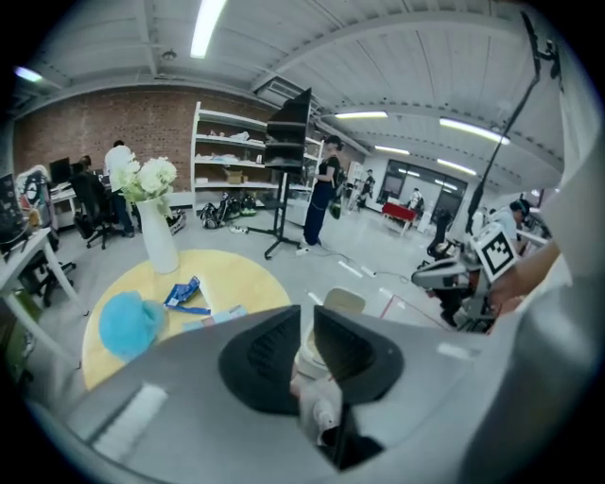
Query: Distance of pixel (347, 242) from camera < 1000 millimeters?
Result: No.
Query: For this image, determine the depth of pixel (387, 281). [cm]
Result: ~169.6 centimeters.
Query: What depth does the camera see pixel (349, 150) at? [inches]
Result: ~203.2 inches.
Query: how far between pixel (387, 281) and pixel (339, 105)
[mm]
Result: ~3887 millimeters.
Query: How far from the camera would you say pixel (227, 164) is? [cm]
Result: ~227.5 centimeters.
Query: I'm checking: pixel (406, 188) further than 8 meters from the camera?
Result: No.
